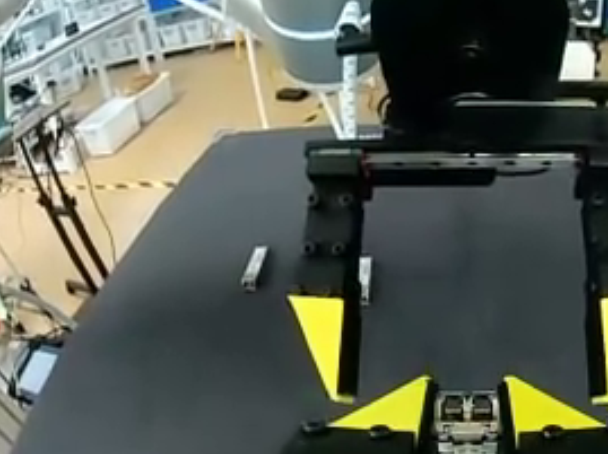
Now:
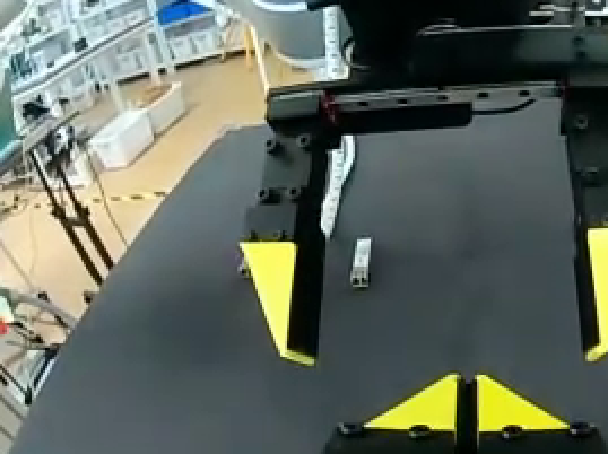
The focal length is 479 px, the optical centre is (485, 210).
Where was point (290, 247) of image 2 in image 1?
[338, 302]
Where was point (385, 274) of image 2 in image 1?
[387, 292]
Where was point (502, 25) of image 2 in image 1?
[529, 101]
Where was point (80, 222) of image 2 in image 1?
[66, 211]
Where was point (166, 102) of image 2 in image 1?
[154, 91]
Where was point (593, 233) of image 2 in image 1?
[605, 302]
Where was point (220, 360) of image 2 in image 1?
[226, 372]
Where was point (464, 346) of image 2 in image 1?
[463, 367]
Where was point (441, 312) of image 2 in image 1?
[441, 333]
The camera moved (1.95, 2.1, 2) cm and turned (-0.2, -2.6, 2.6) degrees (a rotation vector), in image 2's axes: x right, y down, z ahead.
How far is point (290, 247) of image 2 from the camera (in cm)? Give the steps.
In image 1: (338, 302)
Lens distortion: too large to triangulate
Depth ≈ 14.0 cm
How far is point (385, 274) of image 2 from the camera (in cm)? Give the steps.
In image 1: (387, 292)
Lens distortion: small
Without the rotation = (387, 292) rotated by (0.2, 2.6, -2.6) degrees = (413, 293)
Disparity in x = 413 − 385 = 28 px
Pixels from centre = 413 − 485 = -72 px
Depth = (focal length × move right − pixels from centre × move ahead) / disparity = (479 × 1.95 − (-72) × 2) / 28 = (934.05 − (-144)) / 28 = 1078.05 / 28 = 38.5 cm
